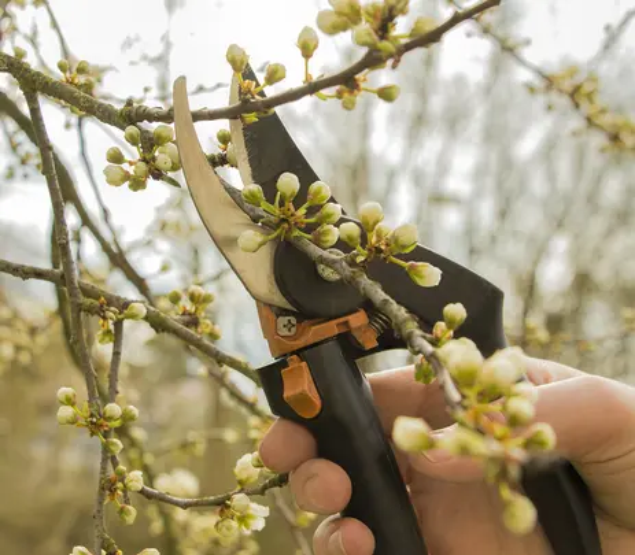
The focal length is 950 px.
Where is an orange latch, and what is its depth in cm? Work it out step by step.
Position in the image: (313, 330)
Edges: (262, 332), (373, 330)
Size in pixels = √((373 − 262)² + (332 − 330)²) = 111 px
Actual size ≈ 3.9 cm
Distance from the camera = focal length × actual size / size in pixels = 950 × 3.9 / 111 = 33.4 cm
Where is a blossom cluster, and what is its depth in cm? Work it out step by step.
Position in the image: (483, 415)
Edges: (445, 309), (530, 531)
Size in pixels = √((530 − 445)² + (531 − 309)²) = 238 px
Actual size ≈ 5.3 cm
Distance from the camera = focal length × actual size / size in pixels = 950 × 5.3 / 238 = 21.2 cm
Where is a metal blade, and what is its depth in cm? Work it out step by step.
Position in the image: (222, 208)
Edges: (176, 80), (272, 304)
Size in pixels = √((272 − 176)² + (304 − 80)²) = 244 px
Actual size ≈ 8.0 cm
Distance from the camera = focal length × actual size / size in pixels = 950 × 8.0 / 244 = 31.1 cm
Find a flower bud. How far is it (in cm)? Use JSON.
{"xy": [520, 514], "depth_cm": 20.2}
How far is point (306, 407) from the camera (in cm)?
32.2
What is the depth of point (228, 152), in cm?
31.5
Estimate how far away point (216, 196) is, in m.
0.307
